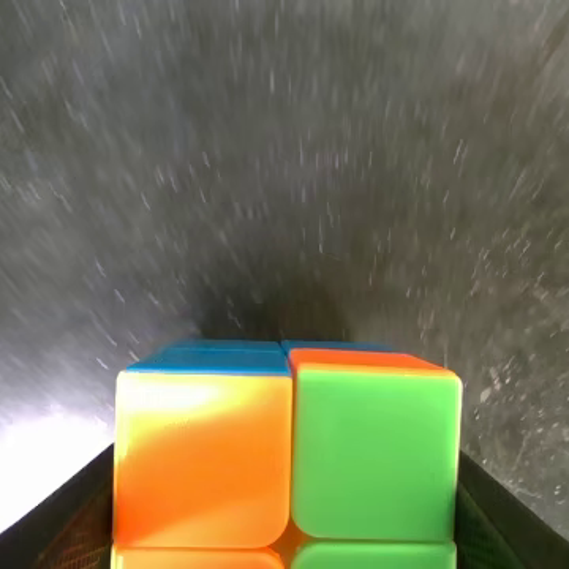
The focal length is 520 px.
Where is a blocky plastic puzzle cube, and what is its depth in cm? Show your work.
Location: (212, 484)
Edges: (116, 455), (457, 455)
Apparent size = 457 - 116 = 341 px
Real size: about 5.2 cm
Distance from the camera = focal length * real size / apparent size = 520 * 5.2 / 341 = 7.9 cm
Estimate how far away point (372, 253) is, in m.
0.15
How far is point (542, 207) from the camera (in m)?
0.15
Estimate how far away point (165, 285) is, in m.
0.14
